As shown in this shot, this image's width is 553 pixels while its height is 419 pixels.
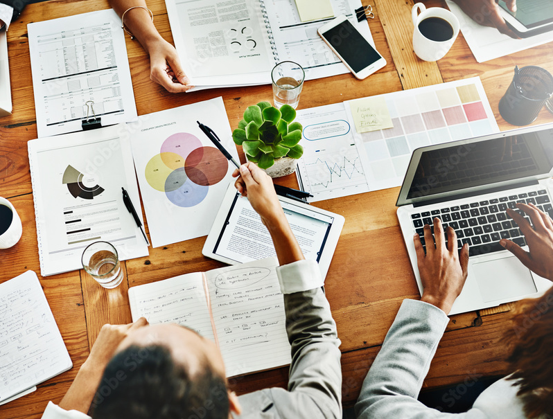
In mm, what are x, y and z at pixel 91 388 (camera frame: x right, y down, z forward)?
(-399, 385, 870)

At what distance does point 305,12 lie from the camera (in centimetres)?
122

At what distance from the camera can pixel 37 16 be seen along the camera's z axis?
4.00ft

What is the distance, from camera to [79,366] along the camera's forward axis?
92cm

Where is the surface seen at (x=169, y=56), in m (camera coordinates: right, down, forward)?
(-0.30, -0.44, 1.14)

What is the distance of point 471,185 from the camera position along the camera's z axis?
1018 mm

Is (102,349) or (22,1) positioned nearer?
(102,349)

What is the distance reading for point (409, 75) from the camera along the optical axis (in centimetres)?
118

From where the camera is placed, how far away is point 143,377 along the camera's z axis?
68 centimetres

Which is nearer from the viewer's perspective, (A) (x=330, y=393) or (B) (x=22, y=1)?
(A) (x=330, y=393)

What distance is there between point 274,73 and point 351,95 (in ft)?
0.76

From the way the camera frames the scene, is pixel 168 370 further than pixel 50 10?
No

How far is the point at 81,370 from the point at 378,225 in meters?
0.77

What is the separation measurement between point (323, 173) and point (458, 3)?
704mm

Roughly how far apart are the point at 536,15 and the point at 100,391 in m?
1.48

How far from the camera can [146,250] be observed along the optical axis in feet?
3.30

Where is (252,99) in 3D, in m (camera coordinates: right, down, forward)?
(-0.07, -0.31, 1.15)

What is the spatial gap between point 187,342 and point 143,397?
123mm

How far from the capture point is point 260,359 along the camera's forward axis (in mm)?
912

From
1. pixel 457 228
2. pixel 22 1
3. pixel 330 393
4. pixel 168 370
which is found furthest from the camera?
pixel 22 1

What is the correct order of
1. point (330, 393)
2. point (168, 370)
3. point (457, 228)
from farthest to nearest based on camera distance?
point (457, 228)
point (330, 393)
point (168, 370)

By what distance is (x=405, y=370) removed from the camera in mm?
895

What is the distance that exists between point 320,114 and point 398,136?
0.22 metres
